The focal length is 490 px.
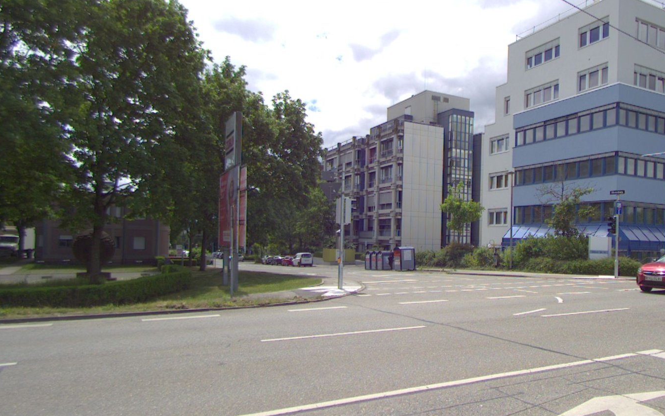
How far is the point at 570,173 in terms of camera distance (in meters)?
39.8

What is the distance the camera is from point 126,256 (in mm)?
48567

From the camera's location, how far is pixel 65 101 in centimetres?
1754

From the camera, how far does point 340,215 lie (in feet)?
56.8

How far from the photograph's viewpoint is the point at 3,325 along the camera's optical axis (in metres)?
8.90

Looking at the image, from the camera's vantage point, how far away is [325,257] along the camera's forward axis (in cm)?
6665

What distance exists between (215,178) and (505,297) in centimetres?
1718

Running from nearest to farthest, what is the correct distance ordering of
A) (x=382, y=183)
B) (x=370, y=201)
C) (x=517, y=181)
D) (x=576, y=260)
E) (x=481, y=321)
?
(x=481, y=321)
(x=576, y=260)
(x=517, y=181)
(x=382, y=183)
(x=370, y=201)

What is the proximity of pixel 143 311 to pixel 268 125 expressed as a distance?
55.8ft

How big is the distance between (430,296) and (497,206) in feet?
128

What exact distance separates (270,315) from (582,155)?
3678 centimetres

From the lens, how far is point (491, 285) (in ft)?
55.1

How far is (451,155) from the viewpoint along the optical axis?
71818mm

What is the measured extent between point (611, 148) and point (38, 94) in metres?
36.8

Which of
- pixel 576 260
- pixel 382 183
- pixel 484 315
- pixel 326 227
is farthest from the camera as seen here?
pixel 326 227

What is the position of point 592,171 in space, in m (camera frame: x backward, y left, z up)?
(-37.70, -21.06, 2.85)

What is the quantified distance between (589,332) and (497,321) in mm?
1701

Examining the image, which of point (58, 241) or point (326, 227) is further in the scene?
point (326, 227)

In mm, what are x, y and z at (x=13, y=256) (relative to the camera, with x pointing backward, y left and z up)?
(-48597, 29749, -4440)

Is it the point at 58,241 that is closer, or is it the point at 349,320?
the point at 349,320

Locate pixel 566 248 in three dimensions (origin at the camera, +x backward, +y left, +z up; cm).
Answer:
(-2874, -1446, -240)

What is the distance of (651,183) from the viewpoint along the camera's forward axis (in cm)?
3775

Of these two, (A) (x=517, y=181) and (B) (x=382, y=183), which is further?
(B) (x=382, y=183)
